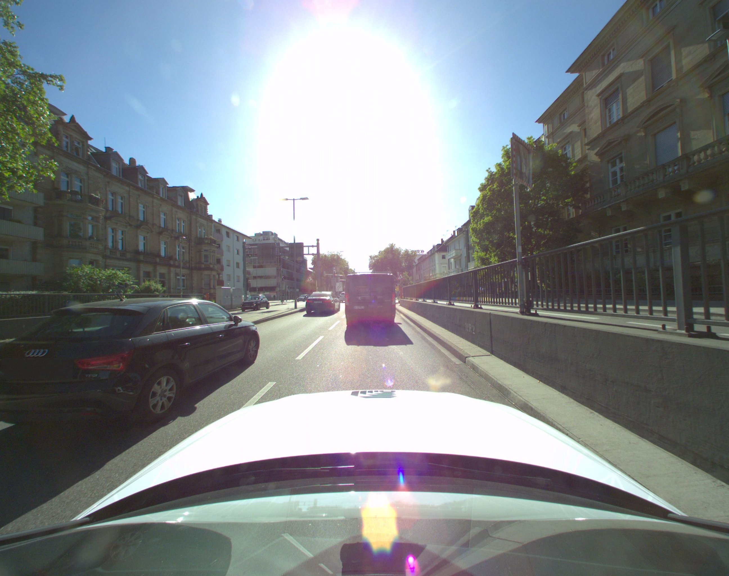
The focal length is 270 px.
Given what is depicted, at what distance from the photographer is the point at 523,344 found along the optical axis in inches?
169

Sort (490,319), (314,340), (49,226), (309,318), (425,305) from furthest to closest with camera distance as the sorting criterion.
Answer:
(49,226) → (309,318) → (425,305) → (314,340) → (490,319)

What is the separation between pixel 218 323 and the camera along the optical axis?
4587mm

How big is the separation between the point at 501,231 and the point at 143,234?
3934 cm

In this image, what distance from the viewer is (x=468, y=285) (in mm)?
7659

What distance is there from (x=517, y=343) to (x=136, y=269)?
40.4m

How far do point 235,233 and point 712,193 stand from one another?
199ft

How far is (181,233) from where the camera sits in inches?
1575

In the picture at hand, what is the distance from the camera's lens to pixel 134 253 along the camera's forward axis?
104 ft

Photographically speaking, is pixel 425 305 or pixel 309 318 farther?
pixel 309 318

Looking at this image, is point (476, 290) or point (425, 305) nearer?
point (476, 290)

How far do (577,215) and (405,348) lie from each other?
74.5 ft

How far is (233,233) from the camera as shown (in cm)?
5427

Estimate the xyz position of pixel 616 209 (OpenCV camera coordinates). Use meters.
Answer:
(14.28, -4.39, 15.75)

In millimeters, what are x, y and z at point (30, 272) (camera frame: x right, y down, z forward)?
(-25858, -1037, 20788)

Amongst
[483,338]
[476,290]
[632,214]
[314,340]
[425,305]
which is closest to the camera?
[483,338]

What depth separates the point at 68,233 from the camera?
23.8 m

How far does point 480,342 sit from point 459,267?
1834 inches

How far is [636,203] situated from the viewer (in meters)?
14.8

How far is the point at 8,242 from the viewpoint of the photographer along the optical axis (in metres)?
20.7

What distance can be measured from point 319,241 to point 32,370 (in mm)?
29705

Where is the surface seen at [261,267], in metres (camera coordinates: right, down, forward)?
(-31.66, -5.62, 79.85)

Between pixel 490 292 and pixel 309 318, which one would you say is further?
pixel 309 318
